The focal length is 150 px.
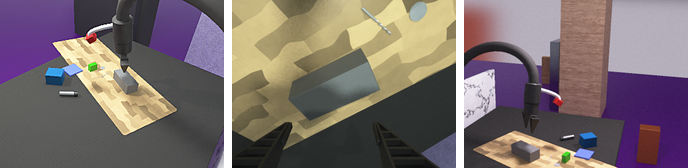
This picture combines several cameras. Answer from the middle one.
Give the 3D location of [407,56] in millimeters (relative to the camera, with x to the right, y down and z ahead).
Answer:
(97, -42, 231)

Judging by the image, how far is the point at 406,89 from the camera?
0.898 ft

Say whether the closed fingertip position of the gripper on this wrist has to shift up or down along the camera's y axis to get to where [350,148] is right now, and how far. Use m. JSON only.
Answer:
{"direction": "down", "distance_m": 0.117}

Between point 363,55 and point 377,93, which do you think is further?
point 377,93

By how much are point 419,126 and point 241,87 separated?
0.362 metres

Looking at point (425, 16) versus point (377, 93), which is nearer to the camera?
point (425, 16)

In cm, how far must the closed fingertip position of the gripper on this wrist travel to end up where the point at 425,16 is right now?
18.1

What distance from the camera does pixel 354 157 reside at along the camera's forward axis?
0.392m

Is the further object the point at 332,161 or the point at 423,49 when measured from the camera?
the point at 332,161

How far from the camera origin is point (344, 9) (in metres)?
0.179

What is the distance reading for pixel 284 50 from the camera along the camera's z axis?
0.198 metres

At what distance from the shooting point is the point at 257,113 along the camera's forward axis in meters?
0.256

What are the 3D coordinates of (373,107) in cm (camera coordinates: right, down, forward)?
(5.7, 4.5, 29.0)

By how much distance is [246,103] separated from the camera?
24.0 cm

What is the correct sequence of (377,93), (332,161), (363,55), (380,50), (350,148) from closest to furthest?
(363,55)
(380,50)
(377,93)
(350,148)
(332,161)

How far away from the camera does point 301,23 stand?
7.16 inches

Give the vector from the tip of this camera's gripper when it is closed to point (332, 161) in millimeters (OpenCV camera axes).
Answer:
(-18, 160, 247)

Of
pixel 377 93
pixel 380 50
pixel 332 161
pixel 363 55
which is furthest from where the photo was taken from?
pixel 332 161

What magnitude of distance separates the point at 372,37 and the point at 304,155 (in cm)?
30.5

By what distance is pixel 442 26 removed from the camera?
0.210 meters

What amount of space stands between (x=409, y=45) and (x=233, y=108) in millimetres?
290

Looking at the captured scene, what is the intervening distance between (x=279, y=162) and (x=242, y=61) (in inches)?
10.59

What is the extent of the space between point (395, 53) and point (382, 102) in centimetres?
10.1

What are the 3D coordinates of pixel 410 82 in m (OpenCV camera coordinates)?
(0.115, -0.003, 0.263)

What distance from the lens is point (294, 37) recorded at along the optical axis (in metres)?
0.191

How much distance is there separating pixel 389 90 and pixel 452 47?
0.116 meters
